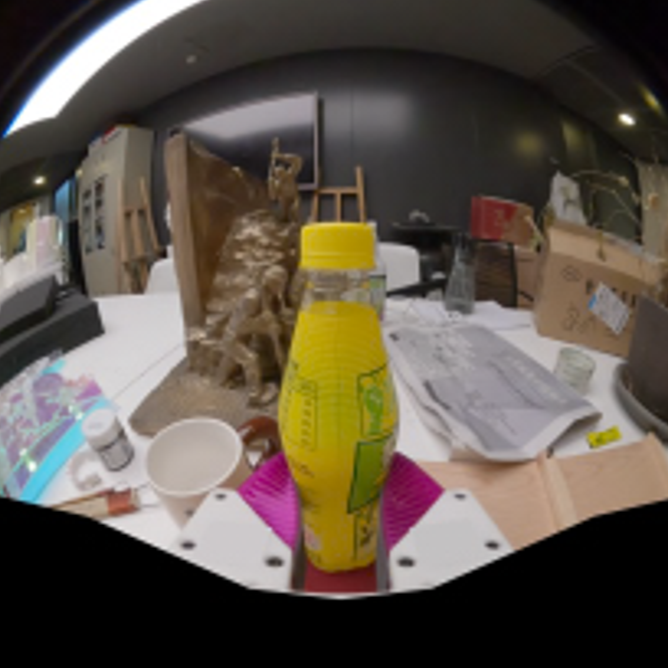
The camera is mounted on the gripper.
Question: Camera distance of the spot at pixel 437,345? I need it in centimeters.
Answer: roughly 53.0 cm

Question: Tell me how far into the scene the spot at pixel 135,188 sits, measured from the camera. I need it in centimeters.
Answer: roughly 196.6 cm

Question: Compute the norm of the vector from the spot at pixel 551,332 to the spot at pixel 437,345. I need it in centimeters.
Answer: roughly 34.8 cm

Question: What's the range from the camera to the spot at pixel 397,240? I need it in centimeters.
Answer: roughly 207.1 cm

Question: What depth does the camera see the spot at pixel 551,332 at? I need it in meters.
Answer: roughly 0.563 m

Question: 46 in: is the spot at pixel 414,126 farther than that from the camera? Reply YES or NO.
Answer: YES

